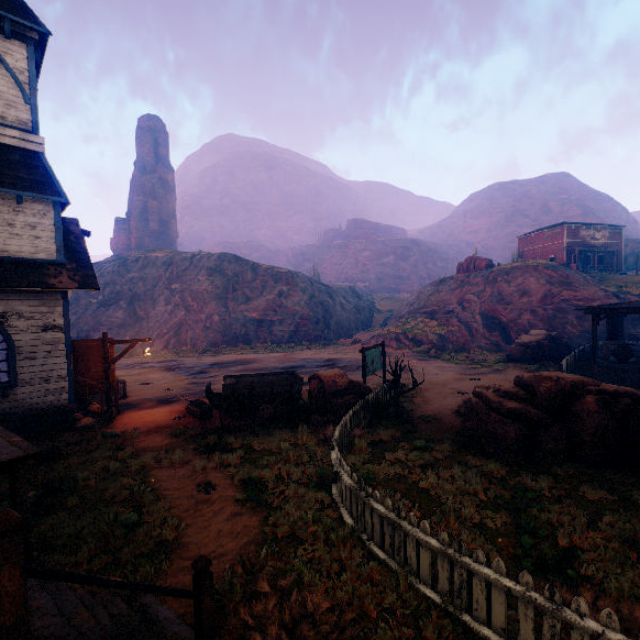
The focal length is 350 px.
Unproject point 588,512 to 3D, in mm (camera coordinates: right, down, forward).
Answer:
(5034, 3610, 6358)

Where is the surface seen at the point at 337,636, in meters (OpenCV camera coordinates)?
(0.21, 3.78, 4.12)

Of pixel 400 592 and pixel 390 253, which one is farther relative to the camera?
pixel 390 253

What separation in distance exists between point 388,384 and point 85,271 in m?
11.9

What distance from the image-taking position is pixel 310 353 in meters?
33.4

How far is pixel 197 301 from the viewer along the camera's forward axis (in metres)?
44.0

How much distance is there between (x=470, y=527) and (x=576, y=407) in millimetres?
4689

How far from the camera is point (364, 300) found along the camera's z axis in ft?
190

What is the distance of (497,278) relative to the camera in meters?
35.8

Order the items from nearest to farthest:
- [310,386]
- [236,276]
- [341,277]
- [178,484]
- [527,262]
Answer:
[178,484] → [310,386] → [527,262] → [236,276] → [341,277]

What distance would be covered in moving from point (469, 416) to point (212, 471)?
6.96 m

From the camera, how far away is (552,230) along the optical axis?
155 feet

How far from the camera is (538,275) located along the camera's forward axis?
33497mm

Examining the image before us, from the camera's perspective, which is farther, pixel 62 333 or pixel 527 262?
pixel 527 262

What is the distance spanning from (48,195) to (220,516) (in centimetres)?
1179

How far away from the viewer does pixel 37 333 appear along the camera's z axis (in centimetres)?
1189

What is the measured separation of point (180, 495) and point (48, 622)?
4.75 meters

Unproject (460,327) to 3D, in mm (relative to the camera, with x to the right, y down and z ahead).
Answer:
(13248, 685, 32773)

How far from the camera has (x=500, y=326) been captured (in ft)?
103

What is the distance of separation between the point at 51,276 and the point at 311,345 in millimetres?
29152

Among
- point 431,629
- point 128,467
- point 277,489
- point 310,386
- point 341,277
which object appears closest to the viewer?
point 431,629

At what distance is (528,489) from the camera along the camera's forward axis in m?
7.25

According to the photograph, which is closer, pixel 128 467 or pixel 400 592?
pixel 400 592
